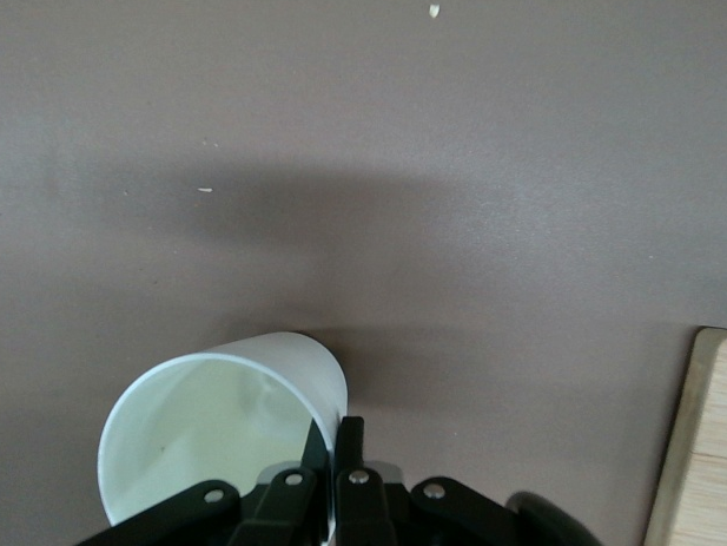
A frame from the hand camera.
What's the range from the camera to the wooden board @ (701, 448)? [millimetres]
193 millimetres
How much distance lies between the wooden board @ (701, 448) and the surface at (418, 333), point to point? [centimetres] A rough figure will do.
13 centimetres
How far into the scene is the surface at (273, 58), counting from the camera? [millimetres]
200 millimetres
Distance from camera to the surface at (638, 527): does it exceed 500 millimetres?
no
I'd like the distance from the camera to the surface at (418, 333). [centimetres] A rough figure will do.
21 centimetres
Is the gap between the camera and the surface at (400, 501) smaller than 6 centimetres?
no
